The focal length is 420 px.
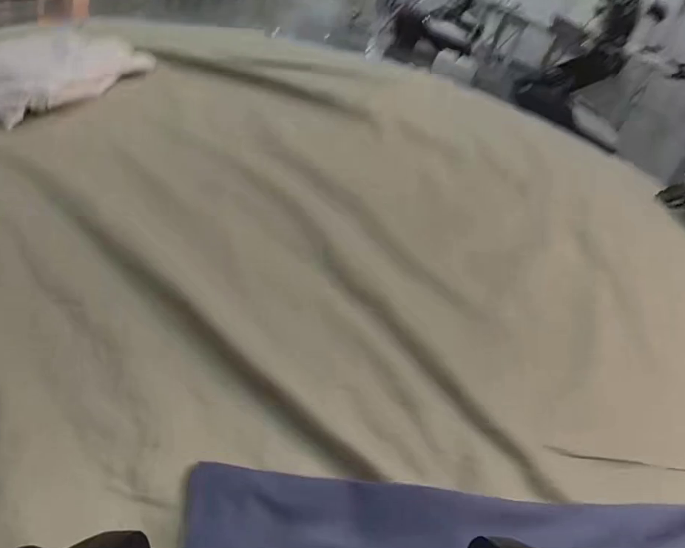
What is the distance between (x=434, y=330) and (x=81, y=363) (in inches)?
7.26

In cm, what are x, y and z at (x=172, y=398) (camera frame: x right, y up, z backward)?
(-7.2, -5.1, -16.1)

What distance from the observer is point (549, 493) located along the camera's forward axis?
0.571 ft

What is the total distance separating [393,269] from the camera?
0.866 feet

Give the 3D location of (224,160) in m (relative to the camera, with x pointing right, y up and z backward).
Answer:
(-0.089, 0.091, -0.313)

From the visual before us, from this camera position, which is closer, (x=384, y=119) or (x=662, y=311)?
(x=662, y=311)

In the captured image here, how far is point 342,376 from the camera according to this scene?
193 mm

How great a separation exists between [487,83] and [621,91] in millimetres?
1180

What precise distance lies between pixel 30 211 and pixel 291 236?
0.567 feet

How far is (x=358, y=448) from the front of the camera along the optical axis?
6.55 inches

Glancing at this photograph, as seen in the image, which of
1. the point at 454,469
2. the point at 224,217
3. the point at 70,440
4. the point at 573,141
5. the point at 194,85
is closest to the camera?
the point at 70,440

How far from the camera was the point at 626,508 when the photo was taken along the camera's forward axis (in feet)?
0.582

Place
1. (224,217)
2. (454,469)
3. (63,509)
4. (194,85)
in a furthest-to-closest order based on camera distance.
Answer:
(194,85), (224,217), (454,469), (63,509)

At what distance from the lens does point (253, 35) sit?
0.663 metres

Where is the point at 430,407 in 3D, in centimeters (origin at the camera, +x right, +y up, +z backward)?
(4.4, -6.4, -19.4)

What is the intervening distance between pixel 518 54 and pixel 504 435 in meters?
4.109

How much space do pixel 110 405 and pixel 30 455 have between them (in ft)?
0.133

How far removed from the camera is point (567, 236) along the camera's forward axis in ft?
1.302

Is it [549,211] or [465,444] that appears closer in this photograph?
[465,444]

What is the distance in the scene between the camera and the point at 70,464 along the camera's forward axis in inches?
4.98

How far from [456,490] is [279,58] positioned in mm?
594

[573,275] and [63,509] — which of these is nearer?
[63,509]

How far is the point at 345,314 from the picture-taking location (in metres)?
0.223
